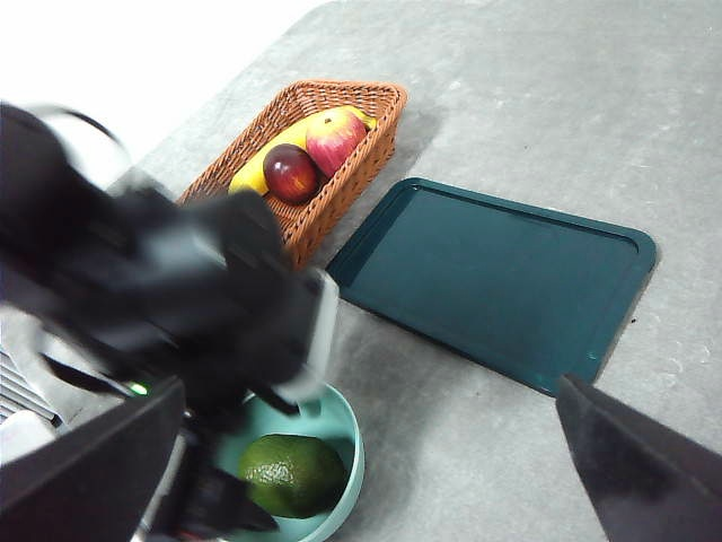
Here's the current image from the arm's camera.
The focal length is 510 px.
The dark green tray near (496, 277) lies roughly 34.0 cm from the fingertips.
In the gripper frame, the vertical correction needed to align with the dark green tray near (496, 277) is 9.5 cm down.
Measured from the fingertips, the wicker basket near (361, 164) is 44.0 cm away.
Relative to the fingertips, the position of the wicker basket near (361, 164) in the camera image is higher.
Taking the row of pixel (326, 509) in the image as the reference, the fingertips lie above it.
